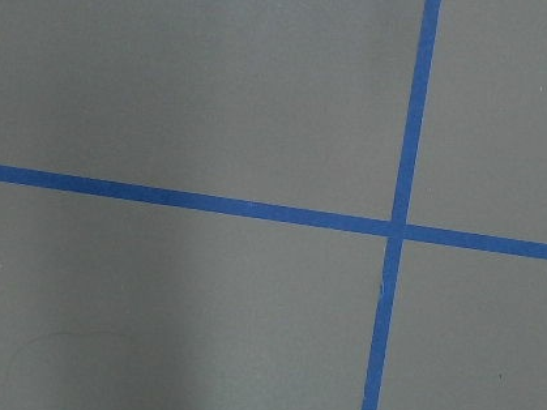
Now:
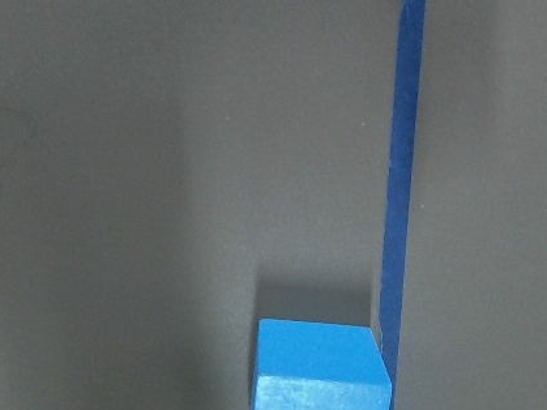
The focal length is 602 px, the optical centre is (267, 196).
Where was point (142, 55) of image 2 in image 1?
[213, 310]
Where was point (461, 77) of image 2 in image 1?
[413, 346]
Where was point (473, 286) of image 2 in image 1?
out of view
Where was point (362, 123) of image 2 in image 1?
[347, 368]
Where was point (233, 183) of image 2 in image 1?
[259, 398]
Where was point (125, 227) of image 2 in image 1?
out of view
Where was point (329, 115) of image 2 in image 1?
[327, 361]
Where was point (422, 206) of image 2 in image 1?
out of view
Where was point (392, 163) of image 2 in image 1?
[365, 397]
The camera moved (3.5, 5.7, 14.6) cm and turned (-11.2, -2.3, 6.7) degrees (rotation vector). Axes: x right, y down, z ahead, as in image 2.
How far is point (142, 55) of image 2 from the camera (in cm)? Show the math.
In image 1: (213, 310)
Lens distortion: small
Corrected for the turn = (213, 310) rotated by (11.2, 2.3, -6.7) degrees = (245, 195)
Parallax in y = 195 - 55 = 140 px
Pixels from centre = 195 - 196 = -1 px
Depth = (focal length × move down - pixels from centre × move ahead) / parallax = (602 × 5.7 - (-1) × 14.6) / 140 = (3431.4 - (-14.6)) / 140 = 3446 / 140 = 24.6 cm
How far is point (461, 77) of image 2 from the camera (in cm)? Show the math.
In image 1: (413, 346)
Lens distortion: small
Corrected for the turn = (413, 346) rotated by (11.2, 2.3, -6.7) degrees = (444, 208)
Parallax in y = 208 - 77 = 131 px
Pixels from centre = 208 - 196 = 12 px
Depth = (focal length × move down - pixels from centre × move ahead) / parallax = (602 × 5.7 - 12 × 14.6) / 131 = (3431.4 - 175.2) / 131 = 3256.2 / 131 = 24.9 cm
